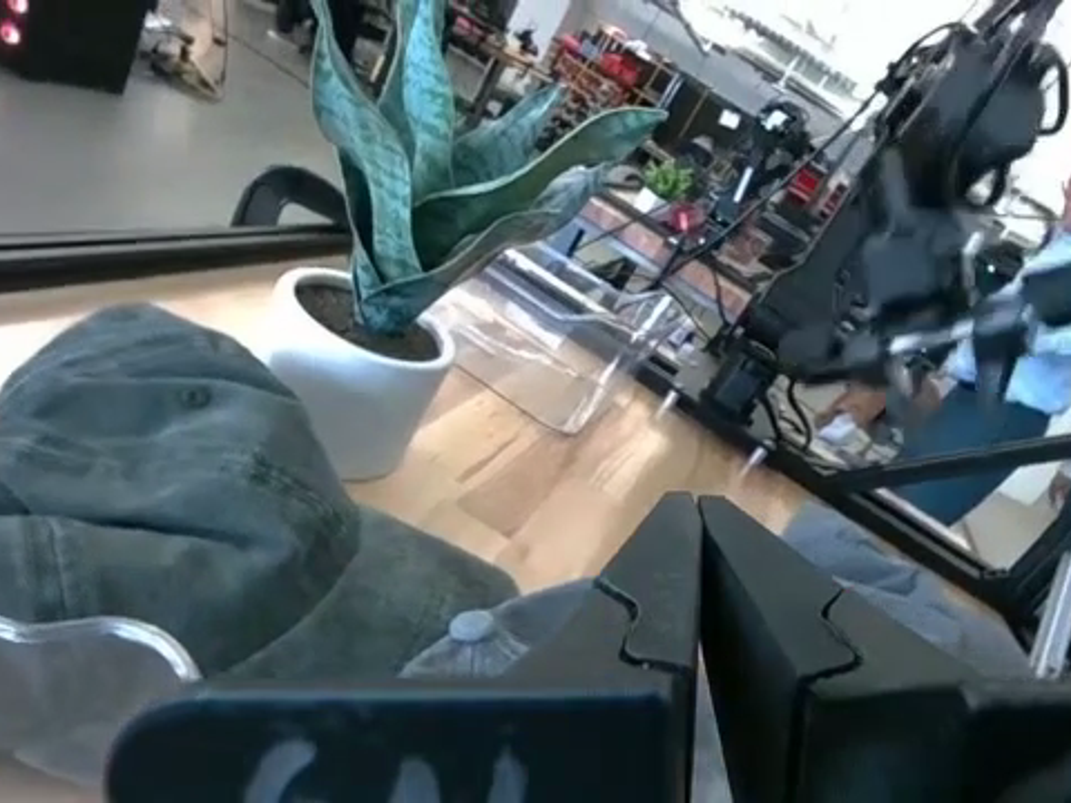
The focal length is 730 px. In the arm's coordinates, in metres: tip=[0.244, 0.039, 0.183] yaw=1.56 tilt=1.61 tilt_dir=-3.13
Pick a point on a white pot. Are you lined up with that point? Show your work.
White pot: at (364, 391)
Going straight down, the gripper lands: below the image
Error right in the image ~ -0.104 m
Error up in the image ~ 0.243 m
Image right, in the arm's axes = (cos(yaw), sin(yaw)) = (cos(1.56), sin(1.56)) = (0.011, 1.000)
Image up, in the arm's axes = (-sin(yaw), cos(yaw)) = (-1.000, 0.011)
Move = error right * image right + error up * image up = -0.104 * (0.011, 1.000) + 0.243 * (-1.000, 0.011) = (-0.244, -0.101) m
Target = tip + move = (0.244, 0.039) + (-0.244, -0.101) = (0.000, -0.062) m
Length of the move = sqrt((-0.244)**2 + (-0.101)**2) = 0.264 m
Lined up (within 0.02 m)? 0.264 >= 0.02, so no
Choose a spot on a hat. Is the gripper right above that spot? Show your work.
Hat: at (137, 498)
Going straight down, the gripper lands: below the image
Error right in the image ~ -0.128 m
Error up in the image ~ 0.116 m
Image right, in the arm's axes = (cos(yaw), sin(yaw)) = (cos(1.56), sin(1.56)) = (0.011, 1.000)
Image up, in the arm's axes = (-sin(yaw), cos(yaw)) = (-1.000, 0.011)
Move = error right * image right + error up * image up = -0.128 * (0.011, 1.000) + 0.116 * (-1.000, 0.011) = (-0.117, -0.127) m
Target = tip + move = (0.244, 0.039) + (-0.117, -0.127) = (0.127, -0.088) m
Length of the move = sqrt((-0.117)**2 + (-0.127)**2) = 0.173 m
Lined up (within 0.02 m)? 0.173 >= 0.02, so no
